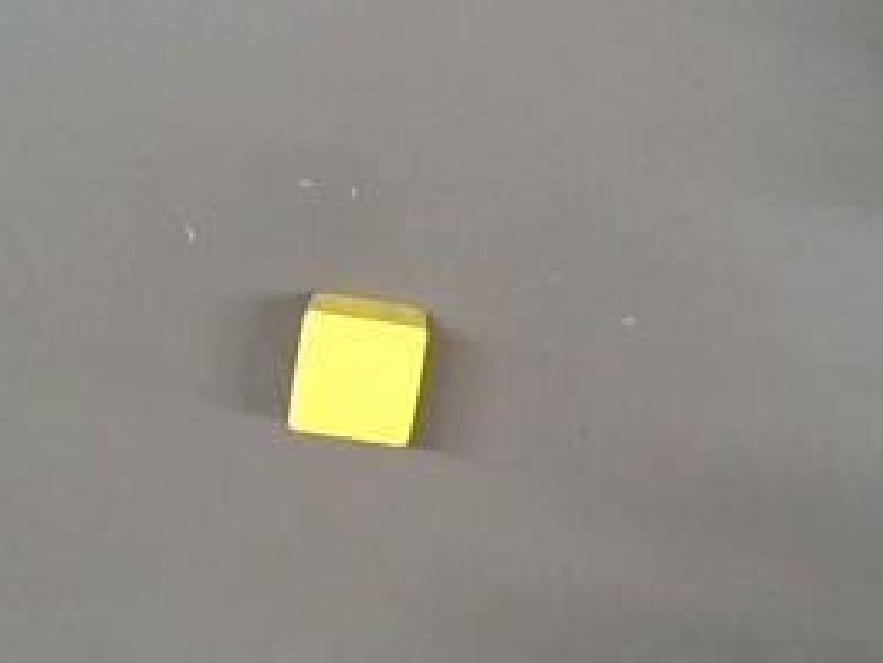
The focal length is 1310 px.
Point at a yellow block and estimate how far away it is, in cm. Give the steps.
Position in the image: (363, 346)
Edges: (349, 436), (369, 302)
Apparent span = sqrt((369 - 349)^2 + (436 - 302)^2) = 135 px
Physical span: about 5.4 cm
Distance = focal length * physical span / apparent span = 1310 * 5.4 / 135 = 52.4 cm
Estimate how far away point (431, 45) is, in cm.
55.1
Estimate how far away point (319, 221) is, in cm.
56.2
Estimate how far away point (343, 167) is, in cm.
55.8
